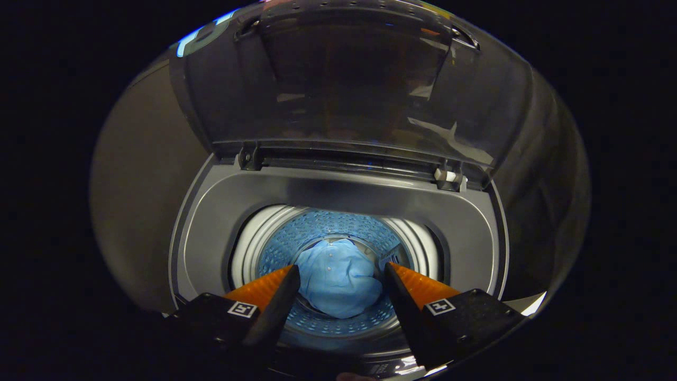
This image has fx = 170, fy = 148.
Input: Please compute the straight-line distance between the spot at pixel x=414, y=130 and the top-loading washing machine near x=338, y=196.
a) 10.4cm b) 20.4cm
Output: a)
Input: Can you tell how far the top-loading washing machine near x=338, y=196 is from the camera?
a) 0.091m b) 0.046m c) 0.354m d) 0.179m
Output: d)
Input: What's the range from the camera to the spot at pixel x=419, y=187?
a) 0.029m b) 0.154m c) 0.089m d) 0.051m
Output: b)
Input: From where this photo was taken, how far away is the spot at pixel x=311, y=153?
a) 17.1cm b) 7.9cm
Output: a)
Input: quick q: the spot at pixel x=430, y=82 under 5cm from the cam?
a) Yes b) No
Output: b)
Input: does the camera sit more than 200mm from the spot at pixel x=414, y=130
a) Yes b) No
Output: b)
